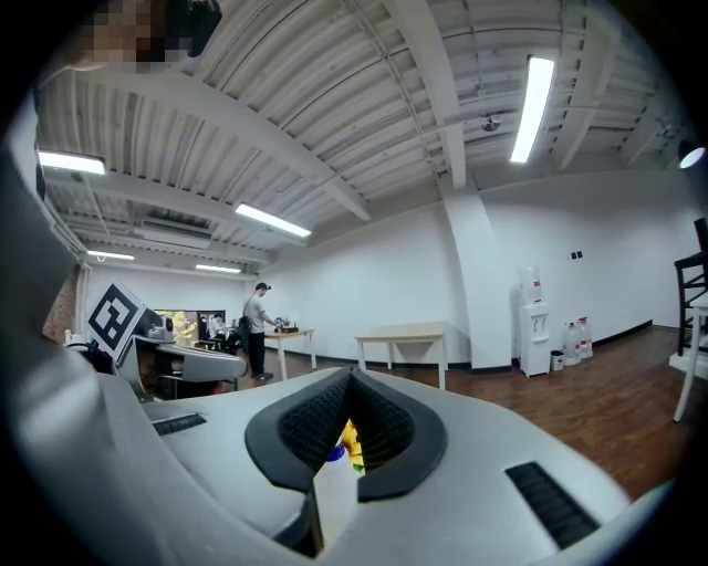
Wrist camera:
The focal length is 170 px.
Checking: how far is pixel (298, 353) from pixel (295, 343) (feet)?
0.9 feet

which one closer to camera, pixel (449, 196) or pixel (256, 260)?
pixel (449, 196)

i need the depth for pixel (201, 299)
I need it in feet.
14.9 feet

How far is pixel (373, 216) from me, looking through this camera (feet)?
10.7 feet

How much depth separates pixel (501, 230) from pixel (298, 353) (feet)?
6.9 feet

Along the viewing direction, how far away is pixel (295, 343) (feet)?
13.6 feet

